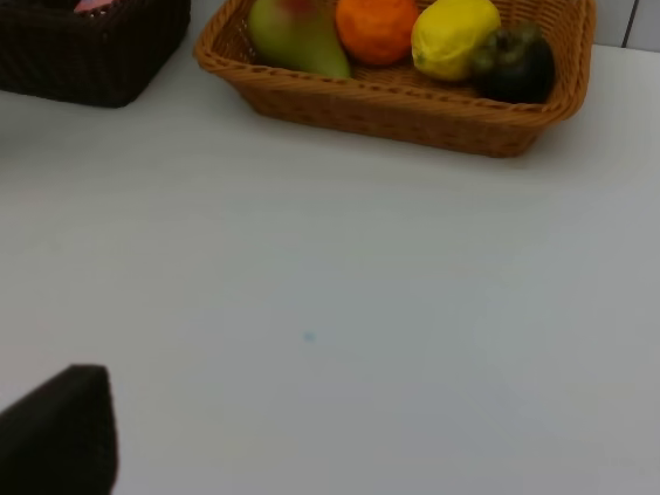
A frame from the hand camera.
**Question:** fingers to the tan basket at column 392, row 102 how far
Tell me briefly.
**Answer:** approx 0.398 m

